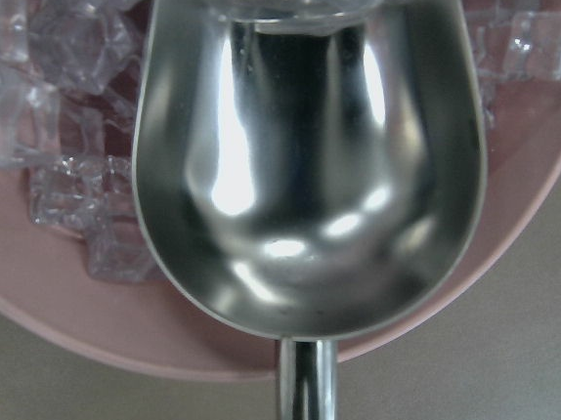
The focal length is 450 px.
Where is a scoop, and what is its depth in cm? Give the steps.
Location: (309, 159)
Edges: (142, 223), (474, 223)
Size in pixels = 474 - 142 = 332 px
Actual size ≈ 9.7 cm
Depth = focal length * actual size / size in pixels = 450 * 9.7 / 332 = 13.1 cm
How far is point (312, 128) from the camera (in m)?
0.139
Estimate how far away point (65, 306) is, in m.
0.140
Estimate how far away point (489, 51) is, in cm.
15.3
